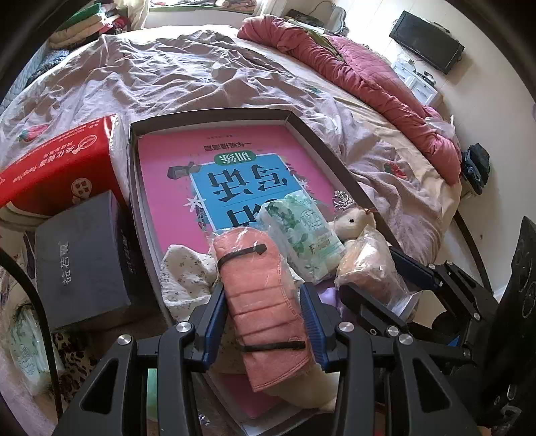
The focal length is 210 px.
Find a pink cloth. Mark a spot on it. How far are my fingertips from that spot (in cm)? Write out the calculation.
Where the fingertips would meet: at (265, 288), depth ≈ 13.1 cm
Pink cloth: at (257, 282), depth ≈ 10.9 cm
Forward = object depth - fingertip depth = 10.9 - 13.1 = -2.2 cm
Right of the fingertips ≈ -0.4 cm
Down from the fingertips ≈ -0.9 cm
Straight-line distance = √(forward² + right² + down²) = √((-2.2)² + (-0.4)² + (-0.9)²) = 2.4 cm
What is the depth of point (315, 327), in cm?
8.2
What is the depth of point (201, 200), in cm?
18.0
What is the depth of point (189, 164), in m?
0.194
